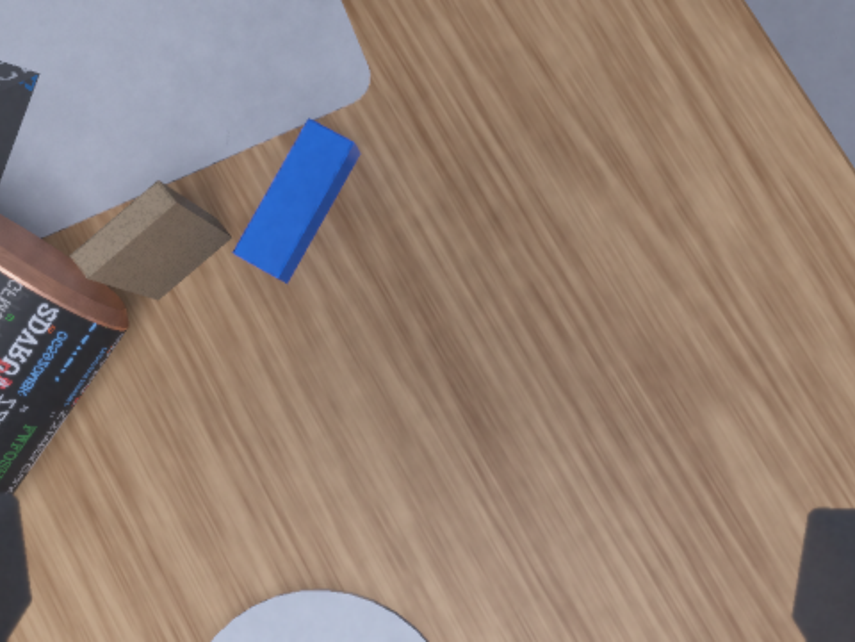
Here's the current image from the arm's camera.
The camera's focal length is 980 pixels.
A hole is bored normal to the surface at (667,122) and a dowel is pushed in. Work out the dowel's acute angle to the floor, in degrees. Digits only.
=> 90
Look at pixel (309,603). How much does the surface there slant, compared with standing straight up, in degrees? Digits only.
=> 90
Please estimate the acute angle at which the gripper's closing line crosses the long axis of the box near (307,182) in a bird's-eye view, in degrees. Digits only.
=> 61
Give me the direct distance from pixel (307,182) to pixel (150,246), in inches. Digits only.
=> 2.2
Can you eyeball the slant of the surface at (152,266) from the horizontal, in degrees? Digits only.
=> 90
